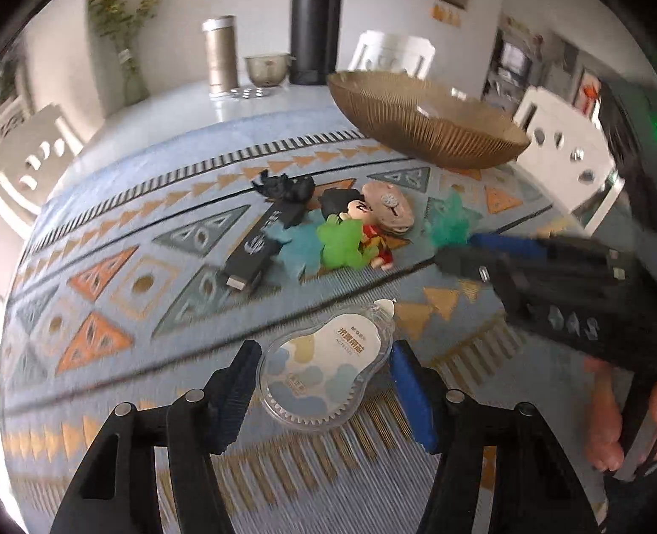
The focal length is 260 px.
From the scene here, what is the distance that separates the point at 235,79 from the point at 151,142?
0.281m

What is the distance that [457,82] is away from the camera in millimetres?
1070

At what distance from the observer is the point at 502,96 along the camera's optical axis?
8.679 feet

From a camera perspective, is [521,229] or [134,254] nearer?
[134,254]

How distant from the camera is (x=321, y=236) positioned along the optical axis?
0.464 ft

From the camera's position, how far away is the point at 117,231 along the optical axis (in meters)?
0.178

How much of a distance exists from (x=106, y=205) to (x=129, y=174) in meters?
0.058

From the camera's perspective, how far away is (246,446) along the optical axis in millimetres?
97

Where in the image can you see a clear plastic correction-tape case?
(324, 371)

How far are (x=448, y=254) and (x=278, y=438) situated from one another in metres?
0.132

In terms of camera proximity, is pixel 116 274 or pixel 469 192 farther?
pixel 469 192

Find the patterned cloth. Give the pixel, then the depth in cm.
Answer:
(114, 291), 14.1 cm

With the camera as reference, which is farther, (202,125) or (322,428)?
(202,125)

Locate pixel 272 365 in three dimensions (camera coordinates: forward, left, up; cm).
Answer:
(10.2, 2.4, -4.1)

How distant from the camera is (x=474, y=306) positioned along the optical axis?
0.153 m

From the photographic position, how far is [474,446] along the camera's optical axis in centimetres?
4.7

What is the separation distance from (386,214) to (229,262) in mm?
117

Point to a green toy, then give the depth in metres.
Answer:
(341, 244), 0.137 metres

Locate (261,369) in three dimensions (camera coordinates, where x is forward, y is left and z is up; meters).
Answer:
(0.101, 0.028, -0.043)

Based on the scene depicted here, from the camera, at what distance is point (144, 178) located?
0.753 ft
